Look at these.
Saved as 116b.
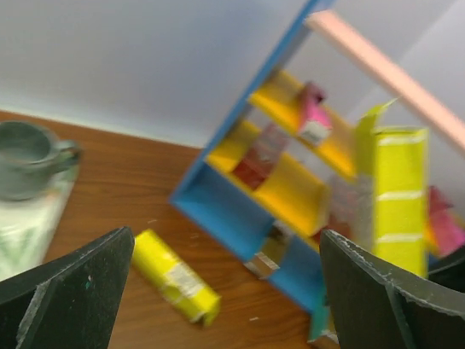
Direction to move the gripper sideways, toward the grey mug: left.
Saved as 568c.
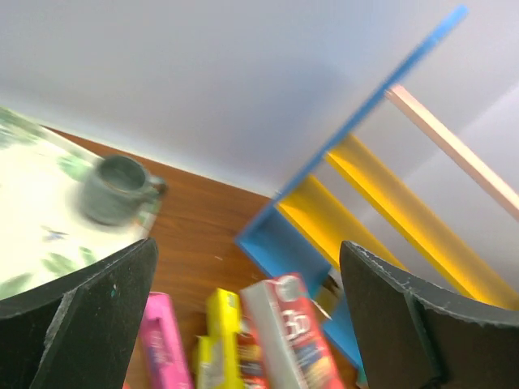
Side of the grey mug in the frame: left.
